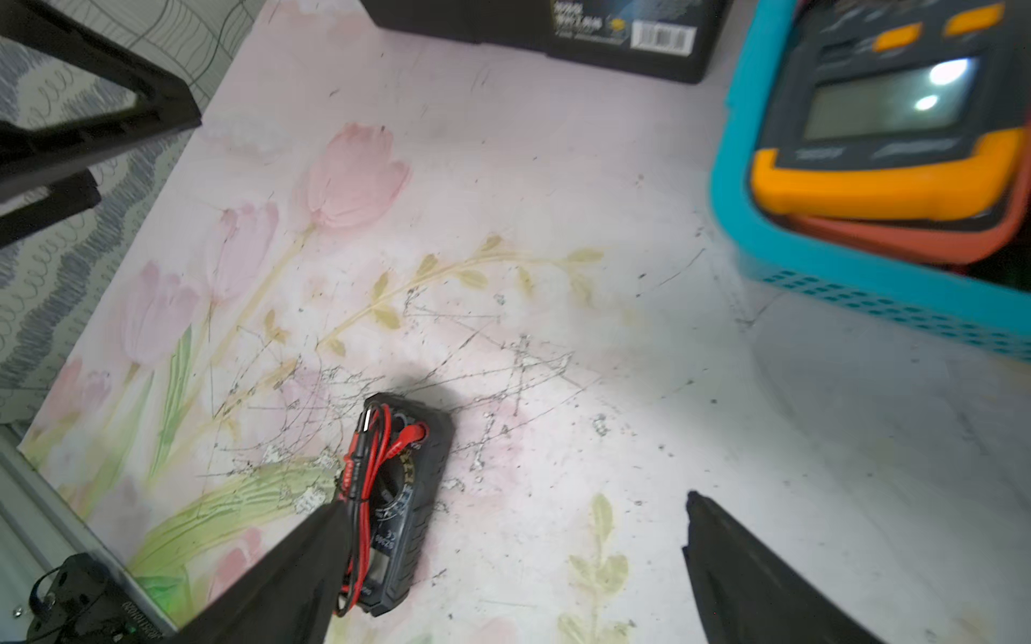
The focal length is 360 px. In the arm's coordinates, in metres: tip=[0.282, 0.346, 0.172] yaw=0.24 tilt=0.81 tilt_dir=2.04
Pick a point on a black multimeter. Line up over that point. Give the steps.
Black multimeter: at (893, 135)
Where the gripper would land: (566, 476)
Offset right in the image ≈ 0.130 m
Offset up in the image ≈ 0.113 m
Image right, in the arm's axes = (cos(yaw), sin(yaw)) = (cos(0.24), sin(0.24)) = (0.971, 0.238)
Image up, in the arm's axes = (-sin(yaw), cos(yaw)) = (-0.238, 0.971)
Move = offset right × image right + offset up × image up = 0.130 × (0.971, 0.238) + 0.113 × (-0.238, 0.971) = (0.099, 0.141) m
New position = tip + move = (0.282, 0.346) + (0.099, 0.141) = (0.381, 0.487) m
Length of the move = √(0.099² + 0.141²) = 0.172 m
Lined up before the move (within 0.02 m)? 0.172 ≥ 0.02, so no
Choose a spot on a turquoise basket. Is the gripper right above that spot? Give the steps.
Turquoise basket: at (800, 271)
Where the gripper would land: (566, 476)
Offset right in the image ≈ 0.102 m
Offset up in the image ≈ 0.077 m
Image right, in the arm's axes = (cos(yaw), sin(yaw)) = (cos(0.24), sin(0.24)) = (0.971, 0.238)
Image up, in the arm's axes = (-sin(yaw), cos(yaw)) = (-0.238, 0.971)
Move = offset right × image right + offset up × image up = 0.102 × (0.971, 0.238) + 0.077 × (-0.238, 0.971) = (0.081, 0.099) m
New position = tip + move = (0.282, 0.346) + (0.081, 0.099) = (0.363, 0.445) m
Length of the move = √(0.081² + 0.099²) = 0.128 m
Lined up (within 0.02 m)? 0.128 ≥ 0.02, so no
